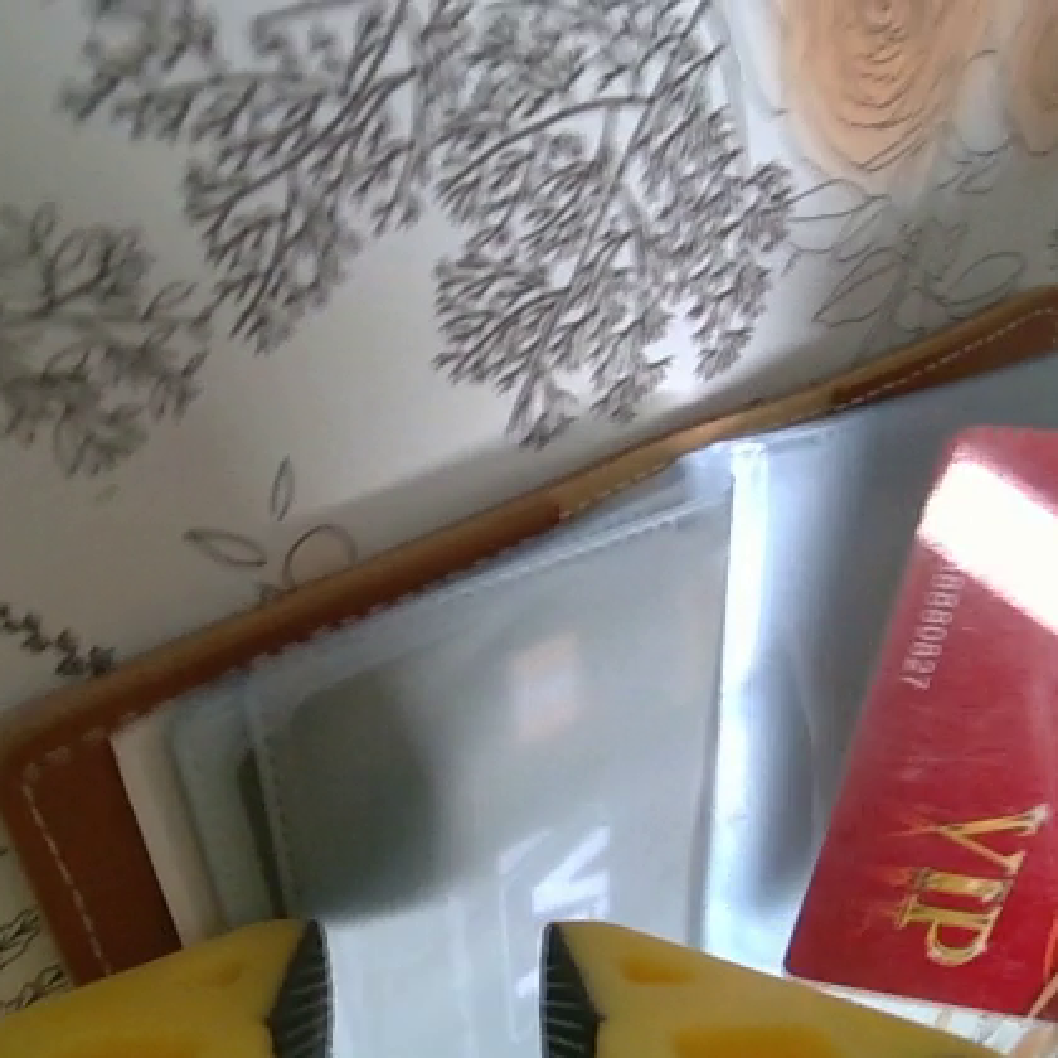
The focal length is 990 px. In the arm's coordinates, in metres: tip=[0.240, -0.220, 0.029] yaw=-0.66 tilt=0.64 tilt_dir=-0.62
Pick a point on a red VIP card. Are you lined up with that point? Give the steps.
Red VIP card: pixel (1029, 756)
Where the gripper would land if lowered vertically: (379, 910)
Gap right in the image ≈ 0.071 m
Gap up in the image ≈ 0.006 m
Image right, in the arm's axes = (cos(yaw), sin(yaw)) = (cos(-0.66), sin(-0.66)) = (0.790, -0.613)
Image up, in the arm's axes = (-sin(yaw), cos(yaw)) = (0.613, 0.790)
Move = gap right · image right + gap up · image up = 0.071 · (0.790, -0.613) + 0.006 · (0.613, 0.790) = (0.060, -0.039) m
Target = tip + move = (0.240, -0.220) + (0.060, -0.039) = (0.300, -0.259) m
Length of the move = √(0.060² + (-0.039)²) = 0.072 m
Lined up (within 0.02 m)? 0.072 ≥ 0.02, so no
